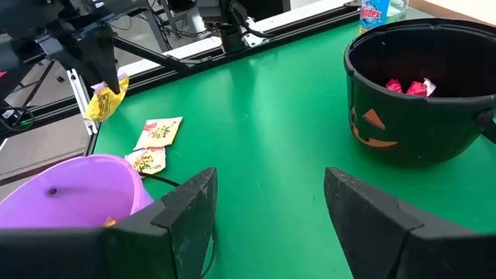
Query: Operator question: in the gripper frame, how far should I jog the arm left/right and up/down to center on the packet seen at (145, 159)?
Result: left 193 mm / down 137 mm
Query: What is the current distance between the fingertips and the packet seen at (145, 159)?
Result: 391 mm
